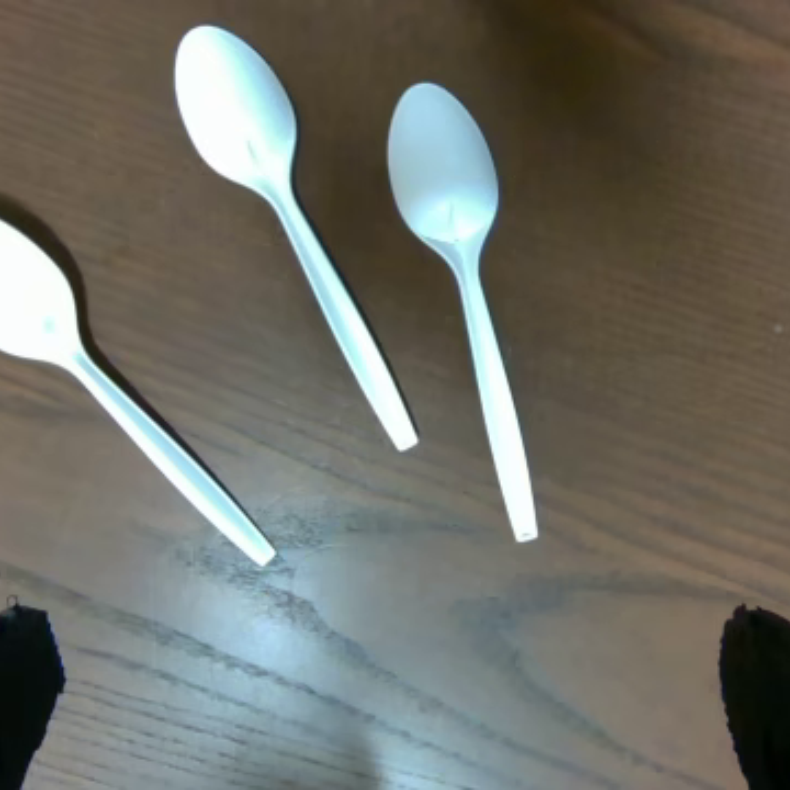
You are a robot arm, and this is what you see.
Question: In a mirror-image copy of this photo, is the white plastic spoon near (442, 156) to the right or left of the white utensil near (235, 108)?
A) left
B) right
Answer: A

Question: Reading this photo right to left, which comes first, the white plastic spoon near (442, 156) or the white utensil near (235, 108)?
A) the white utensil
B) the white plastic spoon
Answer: B

